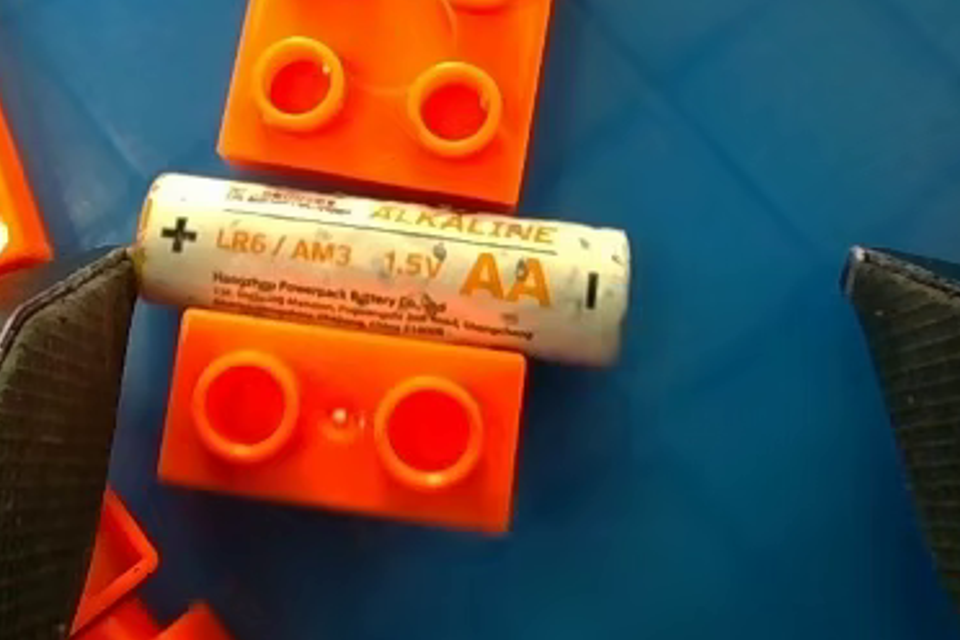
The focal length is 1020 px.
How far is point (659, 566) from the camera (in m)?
0.102
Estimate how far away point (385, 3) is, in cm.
10.8
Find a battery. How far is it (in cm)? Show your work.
Location: (396, 267)
Edges: (137, 229), (625, 301)
Size in the image = √((625 - 137)² + (301 - 229)²) = 493 px
Real size ≈ 4.8 cm
Distance from the camera = focal length · real size / size in the image = 1020 · 4.8 / 493 = 9.9 cm
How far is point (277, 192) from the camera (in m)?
0.104
